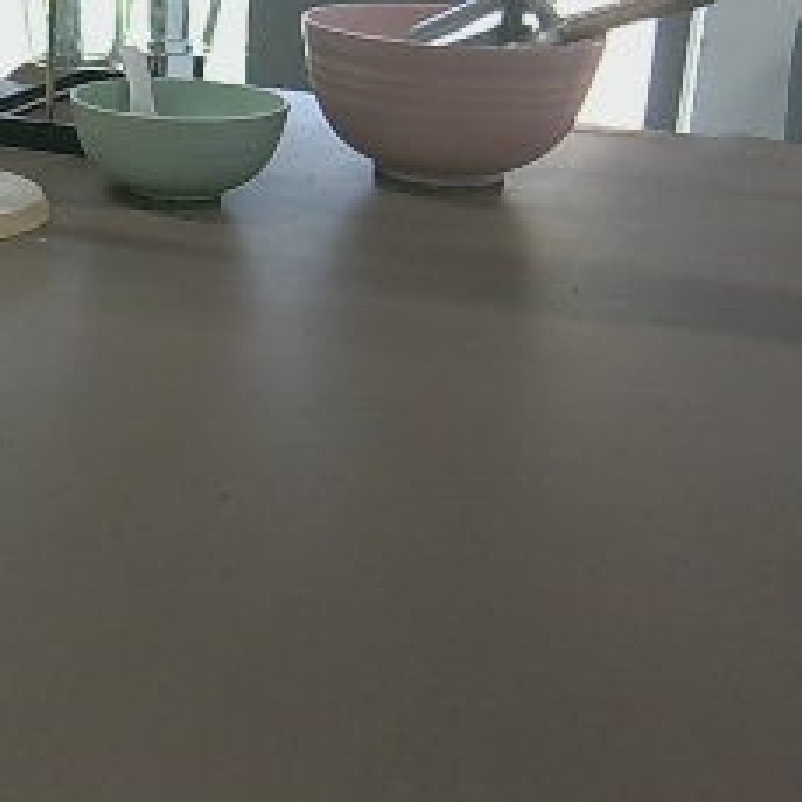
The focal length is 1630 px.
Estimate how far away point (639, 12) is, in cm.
102.8
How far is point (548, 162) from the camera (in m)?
1.123
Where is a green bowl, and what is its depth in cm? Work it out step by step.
Location: (208, 134)
Edge pixels: (82, 140), (278, 140)
Size in pixels = 278 - 82 = 196 px
Actual size ≈ 11.7 cm
Distance = focal length * actual size / size in pixels = 1630 * 11.7 / 196 = 97.3 cm
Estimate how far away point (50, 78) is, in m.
1.196
